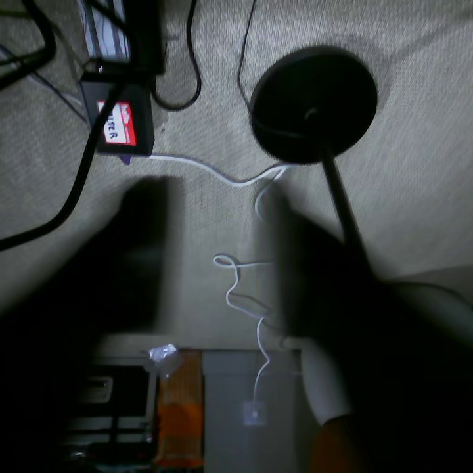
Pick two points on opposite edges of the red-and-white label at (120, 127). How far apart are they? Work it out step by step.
Real size ≈ 6.6 cm
Endpoints: (120, 102), (120, 143)
Size in pixels = 143 - 102 = 41 px
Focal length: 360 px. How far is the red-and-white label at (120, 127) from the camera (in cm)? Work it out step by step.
Distance = focal length · real size / size in pixels = 360 · 6.6 / 41 = 58.0 cm
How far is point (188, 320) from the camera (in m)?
1.307
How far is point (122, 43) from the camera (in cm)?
51.5
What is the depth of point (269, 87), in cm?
59.1
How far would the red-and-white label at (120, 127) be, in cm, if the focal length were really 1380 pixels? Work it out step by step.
Distance = focal length · real size / size in pixels = 1380 · 6.6 / 41 = 222.1 cm
